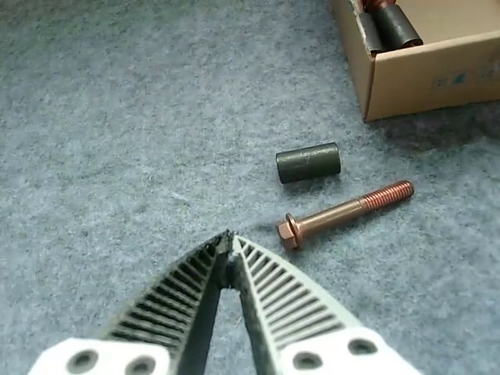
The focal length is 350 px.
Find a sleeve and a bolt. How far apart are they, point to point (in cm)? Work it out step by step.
Sleeve: pixel (308, 162), depth ≈ 19.4 cm
Bolt: pixel (348, 212), depth ≈ 18.4 cm
Gap across the image ≈ 3.3 cm
Depth gap = 19.4 - 18.4 = 1.0 cm
Distance = √(gap across the image² + depth gap²) = √(3.3² + 1.0²) = 3.4 cm
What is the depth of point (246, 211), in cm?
20.5
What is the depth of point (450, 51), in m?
0.17
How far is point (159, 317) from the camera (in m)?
0.09
